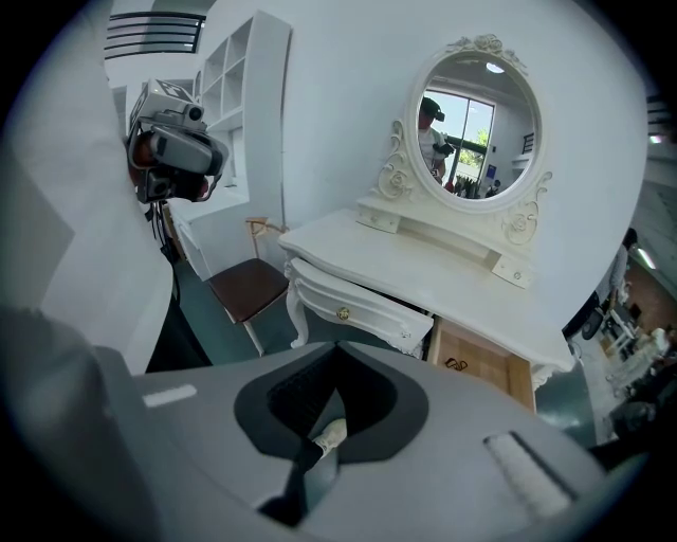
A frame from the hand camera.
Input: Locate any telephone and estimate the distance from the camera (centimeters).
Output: I can't find the telephone in this picture.
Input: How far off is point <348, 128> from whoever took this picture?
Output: 63.2 centimetres.
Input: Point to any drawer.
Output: <476, 360>
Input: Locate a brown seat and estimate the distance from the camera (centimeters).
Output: <248, 289>, 79.4 centimetres
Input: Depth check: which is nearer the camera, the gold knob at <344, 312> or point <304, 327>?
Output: The gold knob at <344, 312>.
